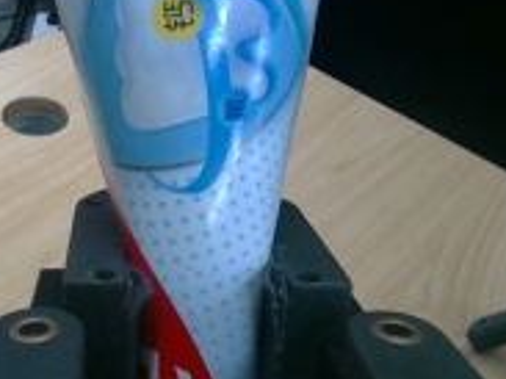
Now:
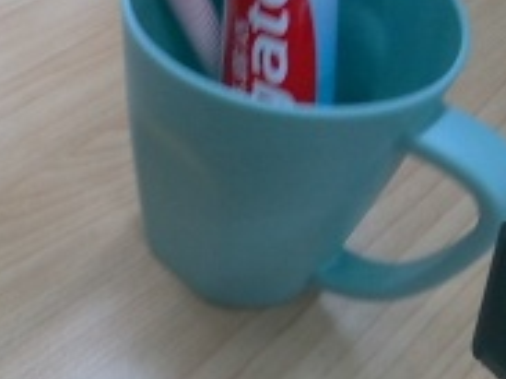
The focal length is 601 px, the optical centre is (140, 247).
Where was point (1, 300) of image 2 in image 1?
out of view
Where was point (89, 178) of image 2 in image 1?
out of view
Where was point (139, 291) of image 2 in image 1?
out of view
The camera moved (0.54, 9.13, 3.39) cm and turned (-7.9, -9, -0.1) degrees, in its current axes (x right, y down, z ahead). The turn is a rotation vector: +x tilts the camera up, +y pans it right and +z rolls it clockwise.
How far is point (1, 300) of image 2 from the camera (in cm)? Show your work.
Same point in image 1: out of view, so can't triangulate
Depth ≈ 21.6 cm
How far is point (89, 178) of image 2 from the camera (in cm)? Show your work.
Same point in image 1: out of view, so can't triangulate
Depth ≈ 24.8 cm
